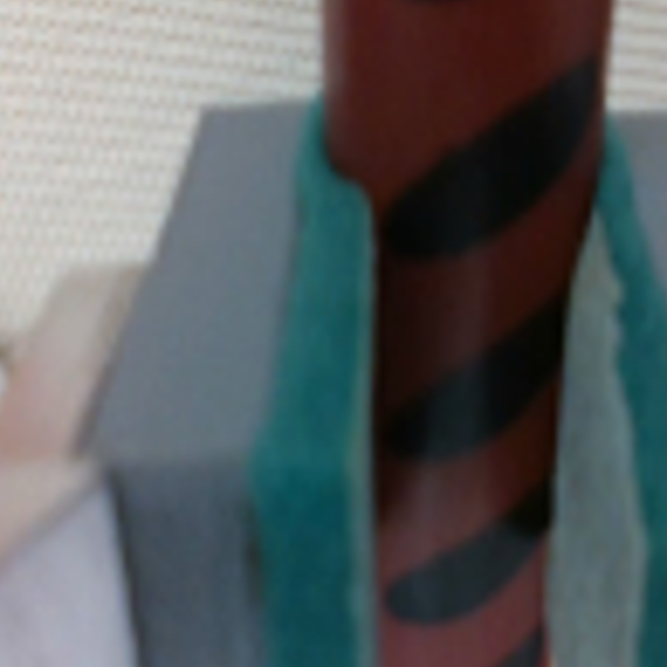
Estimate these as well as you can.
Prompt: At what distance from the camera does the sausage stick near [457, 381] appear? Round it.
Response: Close to 7 centimetres.

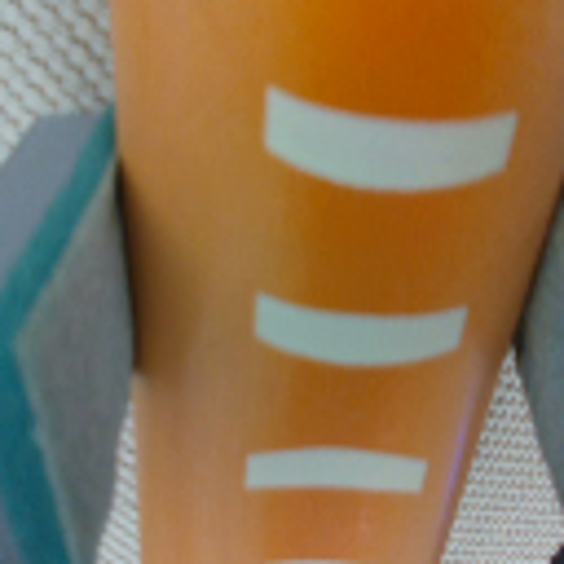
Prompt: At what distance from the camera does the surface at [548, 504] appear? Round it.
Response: Close to 11 centimetres.

